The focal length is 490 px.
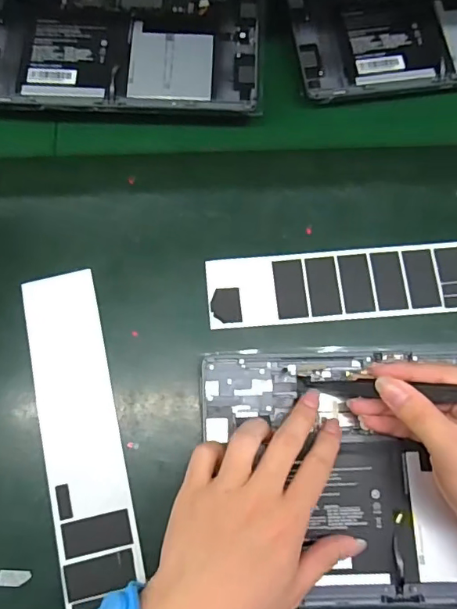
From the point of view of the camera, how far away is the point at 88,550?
0.344 meters

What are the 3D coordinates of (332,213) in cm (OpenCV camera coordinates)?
(8.6, -7.5, 41.5)

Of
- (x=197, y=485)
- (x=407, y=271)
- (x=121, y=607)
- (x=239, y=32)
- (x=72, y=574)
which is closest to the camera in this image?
(x=121, y=607)

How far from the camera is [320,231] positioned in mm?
413

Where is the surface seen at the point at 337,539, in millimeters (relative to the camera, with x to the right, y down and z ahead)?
(70, 151, 316)

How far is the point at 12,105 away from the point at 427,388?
15.78 inches

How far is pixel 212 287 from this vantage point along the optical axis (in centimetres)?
39.9

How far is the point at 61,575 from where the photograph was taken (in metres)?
0.337

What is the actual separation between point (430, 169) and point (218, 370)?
10.15 inches

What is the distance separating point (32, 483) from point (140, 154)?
0.922 feet

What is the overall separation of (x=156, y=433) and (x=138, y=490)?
43 millimetres

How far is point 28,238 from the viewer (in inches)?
15.68

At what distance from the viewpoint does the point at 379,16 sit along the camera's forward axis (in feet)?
1.563

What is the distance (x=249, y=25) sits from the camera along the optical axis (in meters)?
0.456

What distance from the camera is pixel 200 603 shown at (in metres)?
0.262

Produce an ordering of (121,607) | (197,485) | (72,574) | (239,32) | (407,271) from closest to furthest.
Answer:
(121,607) → (197,485) → (72,574) → (407,271) → (239,32)

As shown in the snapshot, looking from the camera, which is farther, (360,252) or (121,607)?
(360,252)

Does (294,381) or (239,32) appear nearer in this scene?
(294,381)

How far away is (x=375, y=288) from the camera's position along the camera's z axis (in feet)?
1.328

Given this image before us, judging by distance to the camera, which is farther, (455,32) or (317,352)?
(455,32)

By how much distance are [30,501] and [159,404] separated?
0.118 metres

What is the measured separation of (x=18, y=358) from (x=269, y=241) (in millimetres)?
224

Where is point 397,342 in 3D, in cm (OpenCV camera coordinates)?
(12.8, 2.9, 38.4)
